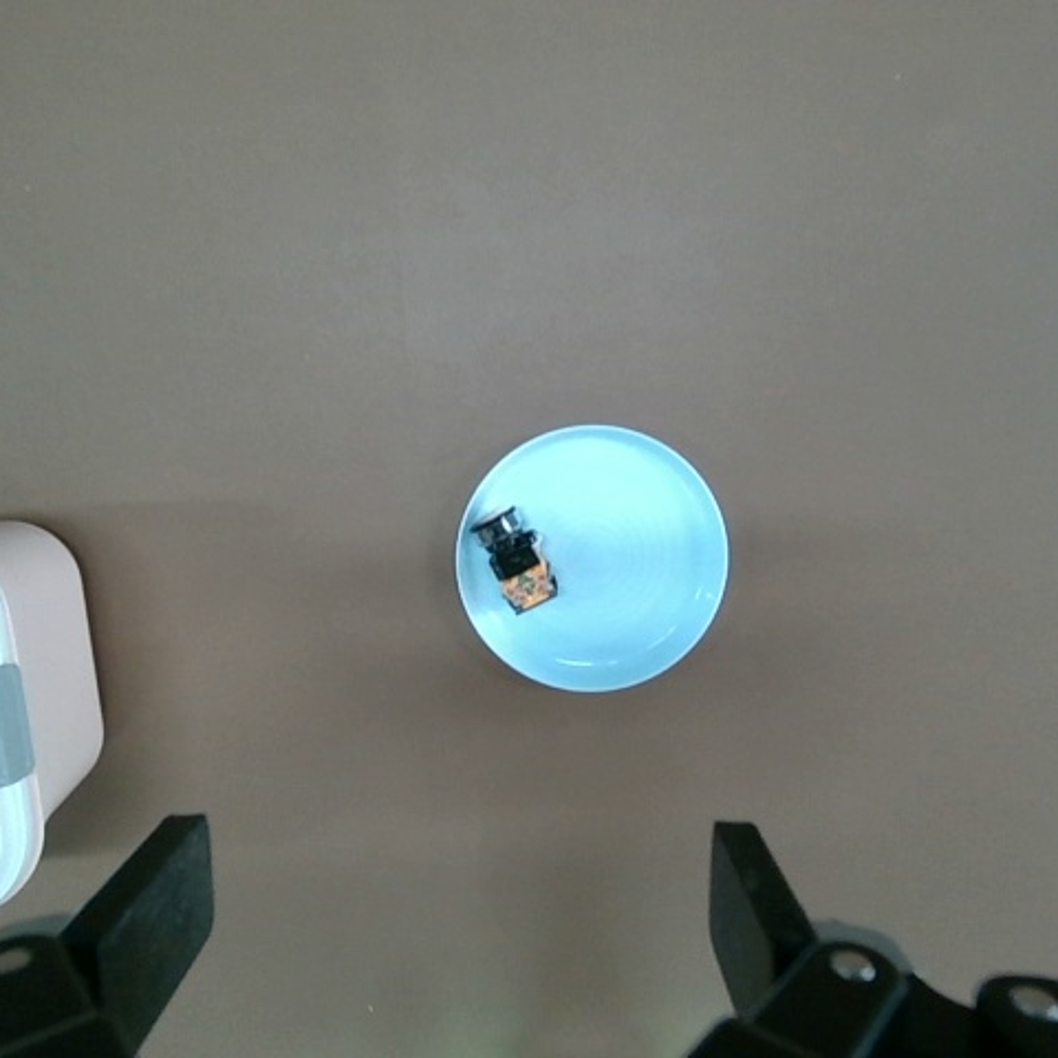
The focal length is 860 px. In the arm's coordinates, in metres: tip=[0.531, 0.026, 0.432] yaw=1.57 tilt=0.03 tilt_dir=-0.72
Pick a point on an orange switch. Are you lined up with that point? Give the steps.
Orange switch: pixel (516, 565)
Going straight down, the gripper lands at: (514, 539)
Offset right in the image ≈ 0.002 m
Offset up in the image ≈ -0.017 m
Image right, in the arm's axes = (cos(yaw), sin(yaw)) = (cos(1.57), sin(1.57)) = (0.001, 1.000)
Image up, in the arm's axes = (-sin(yaw), cos(yaw)) = (-1.000, 0.001)
Move = offset right · image right + offset up · image up = 0.002 · (0.001, 1.000) + (-0.017) · (-1.000, 0.001) = (0.017, 0.002) m
Target = tip + move = (0.531, 0.026) + (0.017, 0.002) = (0.548, 0.028) m
Length of the move = √(0.017² + 0.002²) = 0.017 m
Lined up (within 0.02 m)? 0.017 < 0.02, so yes
